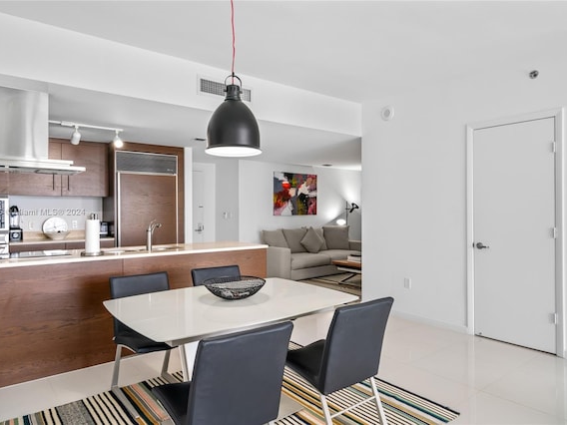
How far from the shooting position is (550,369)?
10.0 feet

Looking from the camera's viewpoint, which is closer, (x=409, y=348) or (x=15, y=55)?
(x=15, y=55)

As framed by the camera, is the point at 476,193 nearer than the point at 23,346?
No

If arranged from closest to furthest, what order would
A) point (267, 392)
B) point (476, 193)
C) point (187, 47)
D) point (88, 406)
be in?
point (267, 392) < point (88, 406) < point (187, 47) < point (476, 193)

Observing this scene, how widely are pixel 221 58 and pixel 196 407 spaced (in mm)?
2842

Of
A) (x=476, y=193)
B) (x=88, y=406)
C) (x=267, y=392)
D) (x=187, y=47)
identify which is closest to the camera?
(x=267, y=392)

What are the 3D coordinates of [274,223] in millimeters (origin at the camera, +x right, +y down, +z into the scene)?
(-190, 227, 7646)

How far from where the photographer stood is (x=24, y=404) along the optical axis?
8.04ft

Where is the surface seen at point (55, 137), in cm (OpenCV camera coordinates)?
(-278, -92, 465)

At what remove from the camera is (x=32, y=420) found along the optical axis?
2.26m

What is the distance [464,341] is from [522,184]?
1.56 m

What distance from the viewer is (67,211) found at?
509 centimetres

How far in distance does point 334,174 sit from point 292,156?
2.24 metres

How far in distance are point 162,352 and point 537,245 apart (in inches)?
135

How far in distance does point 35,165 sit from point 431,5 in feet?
10.2

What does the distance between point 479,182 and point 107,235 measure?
4446 millimetres

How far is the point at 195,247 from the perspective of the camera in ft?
12.5

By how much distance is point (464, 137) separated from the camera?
3950 millimetres

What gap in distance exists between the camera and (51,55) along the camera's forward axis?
2.75 m

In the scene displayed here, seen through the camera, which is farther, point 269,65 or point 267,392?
point 269,65

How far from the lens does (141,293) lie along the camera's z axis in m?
2.73

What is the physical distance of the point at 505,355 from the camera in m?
3.35

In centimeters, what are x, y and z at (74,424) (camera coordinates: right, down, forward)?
(-122, 123, 222)
